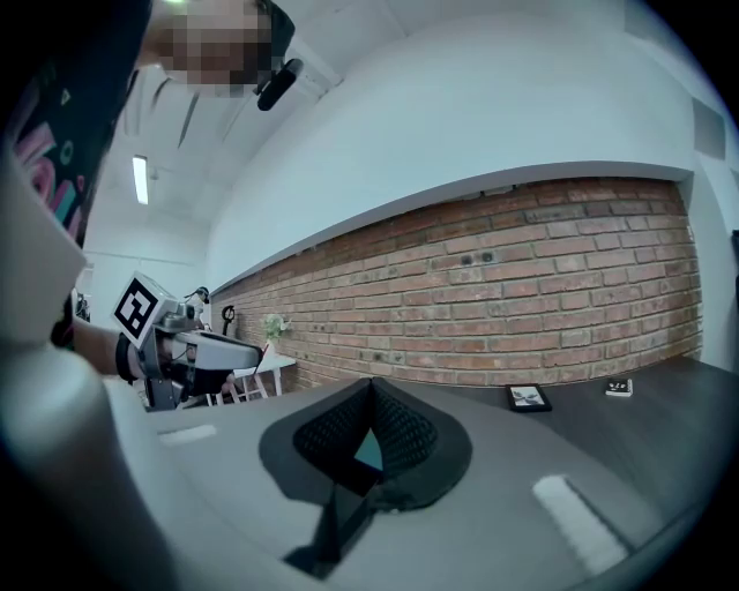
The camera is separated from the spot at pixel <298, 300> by 103.1 cm.
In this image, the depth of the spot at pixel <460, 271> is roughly 54.6 cm.
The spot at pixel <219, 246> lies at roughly 205.1 cm from the camera.
